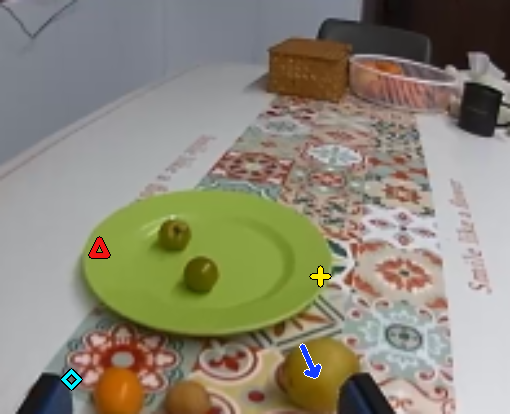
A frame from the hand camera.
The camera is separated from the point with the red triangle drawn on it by 40.4 centimetres.
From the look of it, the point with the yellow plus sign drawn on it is 38.6 centimetres from the camera.
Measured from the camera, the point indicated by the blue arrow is 26.6 centimetres away.
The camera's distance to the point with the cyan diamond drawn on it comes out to 28.9 centimetres.
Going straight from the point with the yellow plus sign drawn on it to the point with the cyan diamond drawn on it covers 21.4 centimetres.
